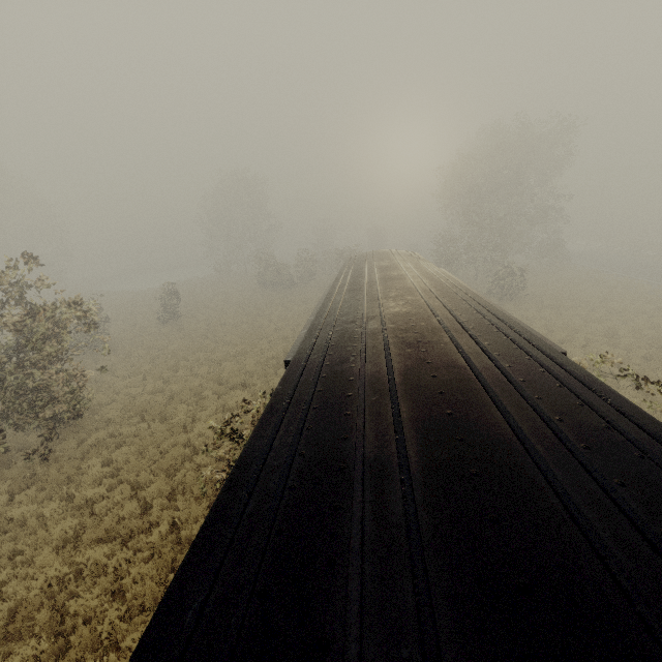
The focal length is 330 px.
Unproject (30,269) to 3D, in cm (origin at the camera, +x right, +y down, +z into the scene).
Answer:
(-825, -169, 909)

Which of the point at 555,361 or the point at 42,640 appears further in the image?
the point at 42,640

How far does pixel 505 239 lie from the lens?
31078mm

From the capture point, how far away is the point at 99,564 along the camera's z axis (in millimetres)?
7488

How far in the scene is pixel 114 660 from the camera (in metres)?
5.83

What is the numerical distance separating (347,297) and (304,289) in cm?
2941

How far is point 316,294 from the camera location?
34031mm

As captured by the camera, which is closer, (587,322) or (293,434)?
(293,434)

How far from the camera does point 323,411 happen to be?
3064 millimetres

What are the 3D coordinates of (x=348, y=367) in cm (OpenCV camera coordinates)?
(20, 43, 385)

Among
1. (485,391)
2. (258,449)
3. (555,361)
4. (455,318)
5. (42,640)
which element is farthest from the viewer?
(42,640)

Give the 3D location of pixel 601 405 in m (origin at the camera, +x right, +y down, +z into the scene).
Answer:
(2.37, 0.66, 2.90)

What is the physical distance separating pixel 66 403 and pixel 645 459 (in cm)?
1410

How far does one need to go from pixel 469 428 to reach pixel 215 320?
1017 inches

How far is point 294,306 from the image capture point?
28.8m

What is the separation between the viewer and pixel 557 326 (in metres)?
19.2

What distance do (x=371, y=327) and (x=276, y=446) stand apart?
2754mm

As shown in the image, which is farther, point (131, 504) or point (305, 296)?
point (305, 296)

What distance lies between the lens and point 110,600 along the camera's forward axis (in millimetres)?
6984

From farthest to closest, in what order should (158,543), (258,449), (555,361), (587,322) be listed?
(587,322) > (158,543) > (555,361) > (258,449)

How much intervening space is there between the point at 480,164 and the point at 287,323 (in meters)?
22.3

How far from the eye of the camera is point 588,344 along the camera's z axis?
17.1 meters
